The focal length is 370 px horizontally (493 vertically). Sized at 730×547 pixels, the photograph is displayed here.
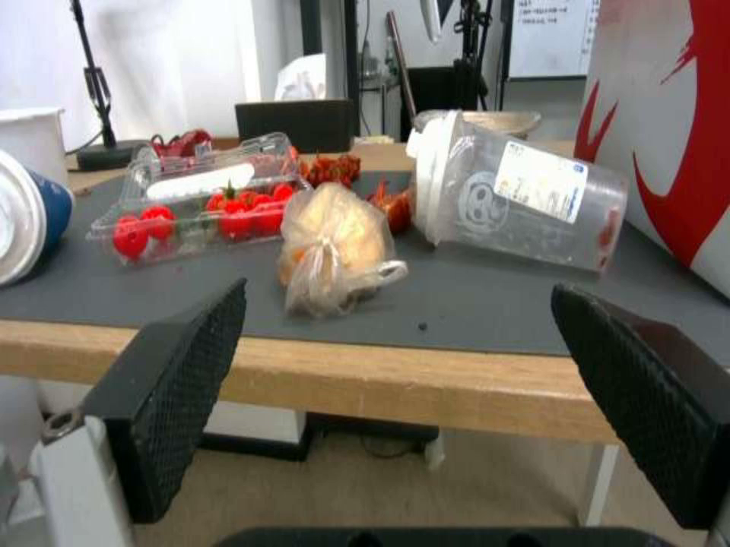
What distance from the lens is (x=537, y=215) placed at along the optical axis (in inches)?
10.71

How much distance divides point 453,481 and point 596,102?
0.933m

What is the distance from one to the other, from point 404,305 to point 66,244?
37.3cm

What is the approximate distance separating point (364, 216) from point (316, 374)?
3.80 inches

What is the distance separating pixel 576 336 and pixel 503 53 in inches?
100.39

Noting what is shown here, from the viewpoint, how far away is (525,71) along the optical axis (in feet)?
7.637

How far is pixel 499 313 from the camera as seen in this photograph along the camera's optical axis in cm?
24.8

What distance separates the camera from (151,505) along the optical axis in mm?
74

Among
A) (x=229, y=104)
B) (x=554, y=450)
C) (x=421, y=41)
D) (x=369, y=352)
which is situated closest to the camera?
(x=369, y=352)

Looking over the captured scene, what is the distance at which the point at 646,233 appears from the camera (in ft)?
1.056

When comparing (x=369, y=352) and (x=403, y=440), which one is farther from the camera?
(x=403, y=440)

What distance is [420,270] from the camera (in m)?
0.307

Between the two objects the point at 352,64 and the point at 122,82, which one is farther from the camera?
the point at 352,64

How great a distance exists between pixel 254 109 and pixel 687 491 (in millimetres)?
769

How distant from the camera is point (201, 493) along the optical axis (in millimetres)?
1109

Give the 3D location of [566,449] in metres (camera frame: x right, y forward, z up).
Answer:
(0.647, 1.175, -0.430)

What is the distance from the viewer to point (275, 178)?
43.7 cm

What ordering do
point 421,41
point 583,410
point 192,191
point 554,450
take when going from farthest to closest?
point 421,41
point 554,450
point 192,191
point 583,410

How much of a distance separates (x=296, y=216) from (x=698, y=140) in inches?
11.40

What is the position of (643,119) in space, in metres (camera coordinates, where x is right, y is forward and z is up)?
(0.239, 0.312, 0.098)

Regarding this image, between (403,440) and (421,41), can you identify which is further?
(421,41)

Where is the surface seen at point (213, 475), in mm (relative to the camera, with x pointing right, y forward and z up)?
(-481, 1149, -483)

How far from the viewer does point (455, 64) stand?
2124 millimetres
